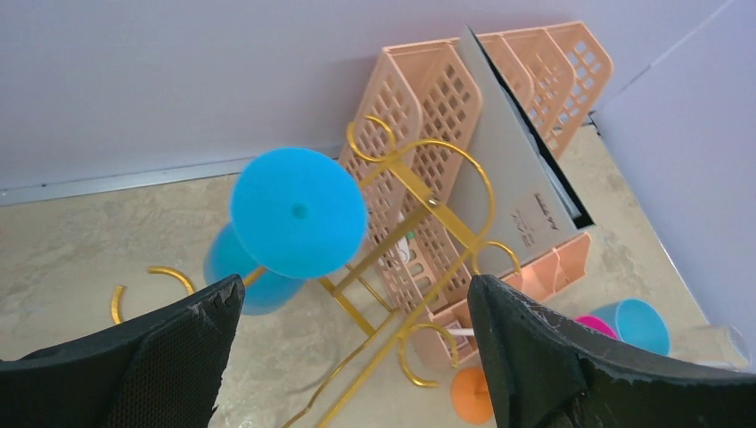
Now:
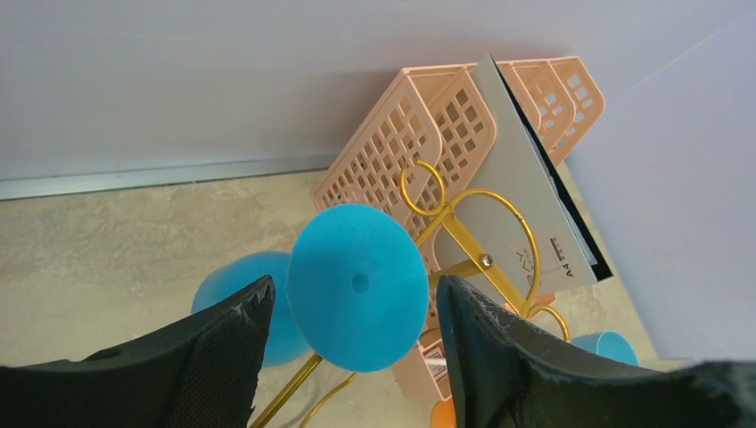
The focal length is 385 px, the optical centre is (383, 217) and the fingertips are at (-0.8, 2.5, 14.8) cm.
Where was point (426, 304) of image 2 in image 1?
[363, 230]
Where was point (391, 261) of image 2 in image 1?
[329, 192]
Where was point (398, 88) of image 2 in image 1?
[381, 67]
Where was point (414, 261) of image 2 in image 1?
[351, 193]
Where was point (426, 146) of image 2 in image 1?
[410, 117]
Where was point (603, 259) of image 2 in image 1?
[585, 211]
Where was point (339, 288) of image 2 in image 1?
[281, 215]
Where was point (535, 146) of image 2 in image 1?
[514, 107]
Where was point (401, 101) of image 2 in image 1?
[386, 78]
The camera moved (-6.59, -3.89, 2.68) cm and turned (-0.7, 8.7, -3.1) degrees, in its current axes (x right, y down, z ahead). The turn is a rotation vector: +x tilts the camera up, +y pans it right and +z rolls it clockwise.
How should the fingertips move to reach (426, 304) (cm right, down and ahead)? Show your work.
Same point in image 1: (363, 230)
Lens distortion: small
Without the rotation = (363, 230) rotated by (0.7, -8.7, 3.1) degrees = (303, 223)
Shift in x = 303 − 426 = -123 px
Pixels from centre = 303 − 383 = -80 px
Depth = (focal length × move right − pixels from centre × move ahead) / shift = (385 × (-6.59) − (-80) × 2.68) / (-123) = (-2537.15 − (-214.4)) / (-123) = -2322.75 / (-123) = 18.9 cm
Right of the camera = (x − centre x) × depth / focal length = (426 − 383) × 18.9 / 385 = 2.1 cm
Down from the camera = (y − centre y) × depth / focal length = (304 − 217) × 18.9 / 385 = 4.3 cm
Offset = (right, down, depth) − fingertips = (2.1, 4.3, 18.9) − (-0.8, 2.5, 14.8) = (2.9, 1.8, 4.1) cm
Between the fingers? no
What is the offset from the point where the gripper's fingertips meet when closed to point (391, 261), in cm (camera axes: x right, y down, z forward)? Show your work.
Same point in image 1: (329, 192)
Lens distortion: small
Without the rotation = (329, 192) rotated by (0.7, -8.7, 3.1) degrees = (269, 182)
Shift in x = 269 − 391 = -122 px
Pixels from centre = 269 − 383 = -114 px
Depth = (focal length × move right − pixels from centre × move ahead) / shift = (385 × (-6.59) − (-114) × 2.68) / (-122) = (-2537.15 − (-305.52)) / (-122) = -2231.63 / (-122) = 18.3 cm
Right of the camera = (x − centre x) × depth / focal length = (391 − 383) × 18.3 / 385 = 0.4 cm
Down from the camera = (y − centre y) × depth / focal length = (261 − 217) × 18.3 / 385 = 2.1 cm
Offset = (right, down, depth) − fingertips = (0.4, 2.1, 18.3) − (-0.8, 2.5, 14.8) = (1.2, -0.4, 3.5) cm
Between the fingers? no
